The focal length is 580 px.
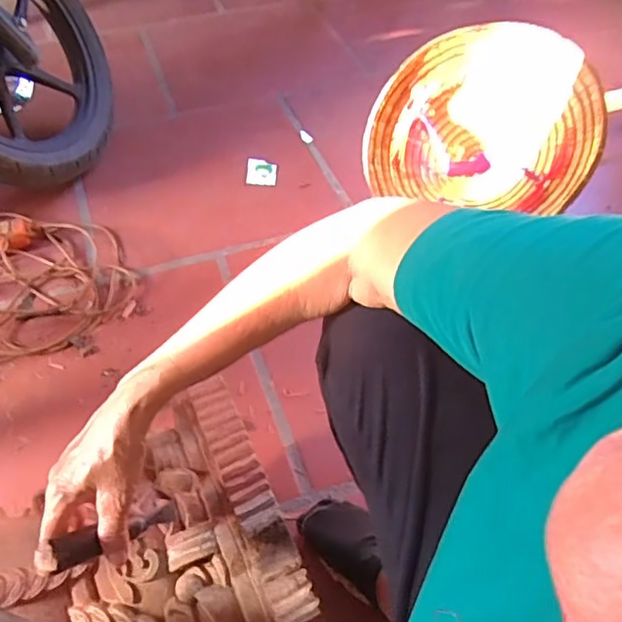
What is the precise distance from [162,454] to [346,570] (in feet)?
0.899

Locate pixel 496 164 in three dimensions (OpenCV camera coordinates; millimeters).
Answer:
(373, -294, 1241)

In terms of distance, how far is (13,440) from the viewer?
81.7 cm

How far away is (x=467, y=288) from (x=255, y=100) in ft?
4.177

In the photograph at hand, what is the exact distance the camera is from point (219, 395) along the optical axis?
2.034 ft

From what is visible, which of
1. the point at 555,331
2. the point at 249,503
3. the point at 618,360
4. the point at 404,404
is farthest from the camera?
the point at 249,503

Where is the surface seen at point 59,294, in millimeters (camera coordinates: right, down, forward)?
(-450, -27, 998)

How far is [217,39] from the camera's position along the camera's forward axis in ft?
5.031

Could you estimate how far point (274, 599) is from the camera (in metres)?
0.486

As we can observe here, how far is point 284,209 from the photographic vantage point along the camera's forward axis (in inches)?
45.74

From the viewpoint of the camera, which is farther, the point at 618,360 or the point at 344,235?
the point at 344,235

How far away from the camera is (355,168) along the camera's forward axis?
3.987 feet

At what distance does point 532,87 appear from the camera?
1.162m

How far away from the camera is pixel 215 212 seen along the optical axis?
1.137 m

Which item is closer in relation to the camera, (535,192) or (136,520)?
(136,520)

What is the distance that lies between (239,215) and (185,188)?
0.520 feet

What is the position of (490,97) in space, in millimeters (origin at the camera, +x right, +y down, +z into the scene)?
(344, -412, 1195)

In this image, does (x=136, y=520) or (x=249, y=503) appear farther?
(x=249, y=503)

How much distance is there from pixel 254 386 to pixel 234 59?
975mm

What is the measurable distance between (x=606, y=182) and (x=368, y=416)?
1061 millimetres

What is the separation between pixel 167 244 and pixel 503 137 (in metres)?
0.703

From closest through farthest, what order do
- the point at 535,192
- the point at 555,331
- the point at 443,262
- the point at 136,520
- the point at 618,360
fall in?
the point at 618,360
the point at 555,331
the point at 443,262
the point at 136,520
the point at 535,192

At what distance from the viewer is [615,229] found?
0.862 ft
